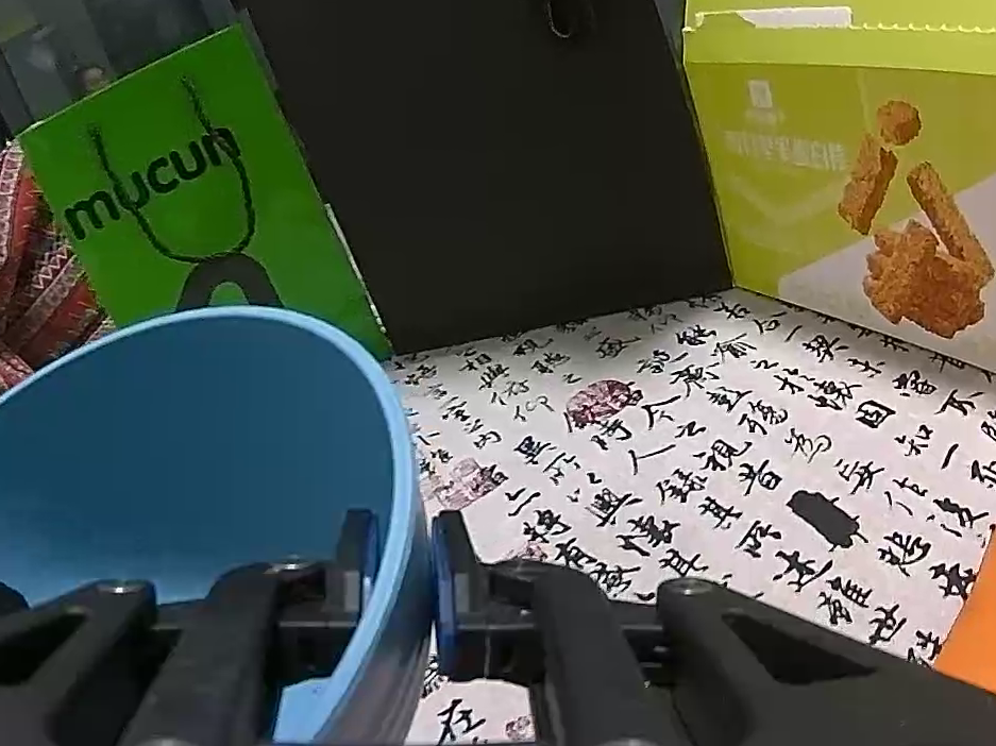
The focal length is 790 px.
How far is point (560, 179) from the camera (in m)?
0.504
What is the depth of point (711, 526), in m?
0.339
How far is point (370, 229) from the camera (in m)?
0.566
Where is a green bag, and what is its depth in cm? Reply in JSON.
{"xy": [176, 186], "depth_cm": 52.7}
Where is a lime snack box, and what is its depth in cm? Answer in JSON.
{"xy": [867, 114], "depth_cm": 33.4}
